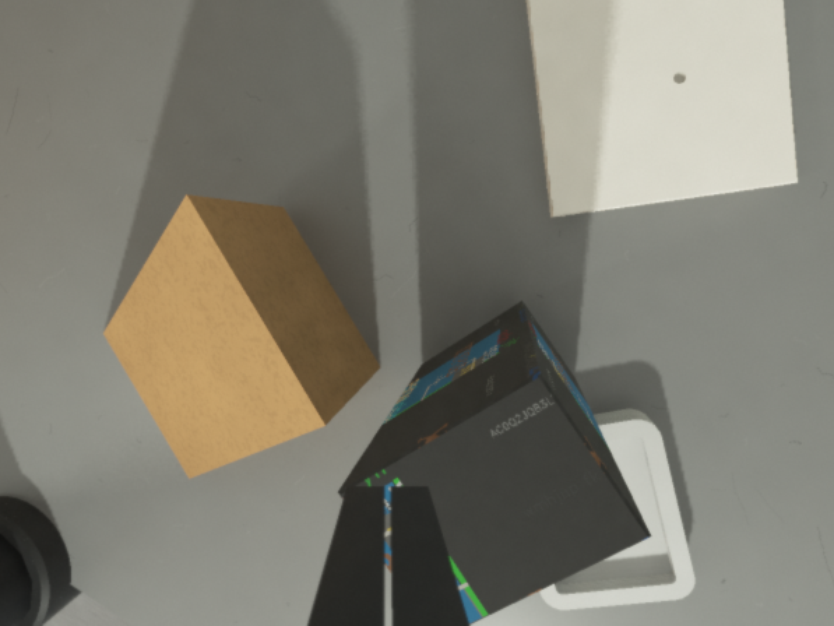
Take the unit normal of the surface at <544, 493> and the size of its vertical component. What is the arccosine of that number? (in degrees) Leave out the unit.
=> 0
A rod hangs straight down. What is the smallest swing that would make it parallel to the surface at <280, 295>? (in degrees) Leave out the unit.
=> 0
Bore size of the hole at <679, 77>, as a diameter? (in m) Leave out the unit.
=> 0.005
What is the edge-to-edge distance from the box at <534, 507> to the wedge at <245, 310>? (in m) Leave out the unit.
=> 0.022
